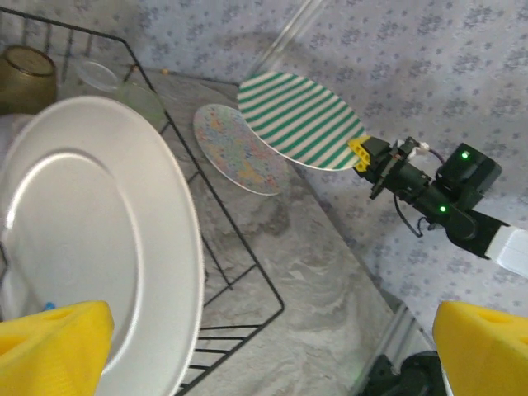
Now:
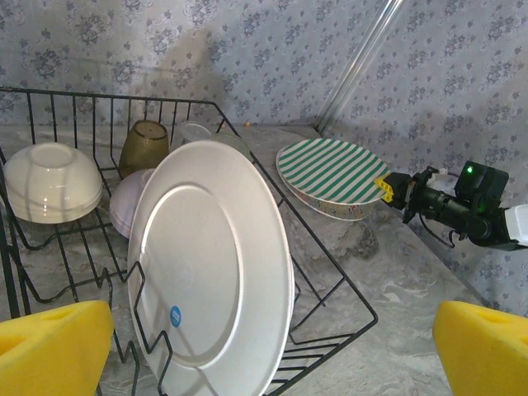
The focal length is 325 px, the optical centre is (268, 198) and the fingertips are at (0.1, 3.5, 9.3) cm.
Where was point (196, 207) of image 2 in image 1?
[86, 183]
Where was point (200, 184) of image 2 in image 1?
[91, 154]
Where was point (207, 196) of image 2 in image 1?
[100, 171]
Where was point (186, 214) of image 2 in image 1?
[71, 191]
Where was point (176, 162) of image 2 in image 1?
[61, 120]
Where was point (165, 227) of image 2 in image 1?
[42, 202]
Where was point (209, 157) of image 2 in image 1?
[106, 121]
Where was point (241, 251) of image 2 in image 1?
[142, 247]
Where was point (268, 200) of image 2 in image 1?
[180, 189]
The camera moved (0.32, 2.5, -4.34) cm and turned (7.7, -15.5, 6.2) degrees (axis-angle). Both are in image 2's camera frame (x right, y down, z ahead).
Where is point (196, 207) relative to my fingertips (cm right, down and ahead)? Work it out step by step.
Match in image 1: (86, 183)
Lens distortion: small
Corrected for the turn = (86, 183) rotated by (-7.7, 15.5, -6.2) degrees = (189, 240)
Disparity in y = 240 - 207 = 33 px
Pixels from centre = 240 - 198 = 42 px
Depth = (focal length * move down - pixels from centre * move ahead) / disparity = (325 * 2.5 - 42 * (-4.34)) / 33 = (812.5 - (-182.28)) / 33 = 994.78 / 33 = 30.1 cm
Right of the camera = (x - centre x) * depth / focal length = (196 - 268) * 30.1 / 325 = -6.7 cm
Down from the camera = (y - centre y) * depth / focal length = (207 - 198) * 30.1 / 325 = 0.8 cm
From the fingertips = (right, down, depth) - fingertips = (-6.7, 0.8, 30.1) - (0.1, 3.5, 9.3) = (-6.8, -2.7, 20.8) cm
Is that point where the fingertips would close? no
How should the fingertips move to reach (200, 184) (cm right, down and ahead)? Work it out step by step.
Match in image 1: (91, 154)
Lens distortion: small
Corrected for the turn = (91, 154) rotated by (-7.7, 15.5, -6.2) degrees = (192, 213)
Disparity in y = 213 - 184 = 29 px
Pixels from centre = 213 - 198 = 15 px
Depth = (focal length * move down - pixels from centre * move ahead) / disparity = (325 * 2.5 - 15 * (-4.34)) / 29 = (812.5 - (-65.1)) / 29 = 877.6 / 29 = 30.3 cm
Right of the camera = (x - centre x) * depth / focal length = (200 - 268) * 30.3 / 325 = -6.3 cm
Down from the camera = (y - centre y) * depth / focal length = (184 - 198) * 30.3 / 325 = -1.3 cm
From the fingertips = (right, down, depth) - fingertips = (-6.3, -1.3, 30.3) - (0.1, 3.5, 9.3) = (-6.4, -4.8, 21.0) cm
Is that point where the fingertips would close? no
